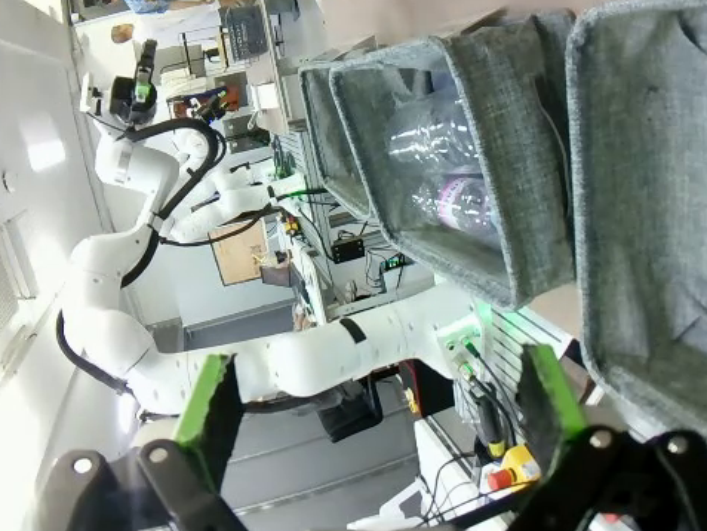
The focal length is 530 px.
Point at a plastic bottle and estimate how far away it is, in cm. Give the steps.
Pixel: (430, 134)
Endpoints: (431, 94), (434, 171)
Size in pixels = √((434 - 431)² + (171 - 94)²) = 77 px
Physical size ≈ 8.2 cm
Depth = focal length · physical size / size in pixels = 530 · 8.2 / 77 = 56.4 cm
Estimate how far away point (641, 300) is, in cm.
30.9
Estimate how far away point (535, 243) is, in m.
0.376
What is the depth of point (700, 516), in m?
0.069
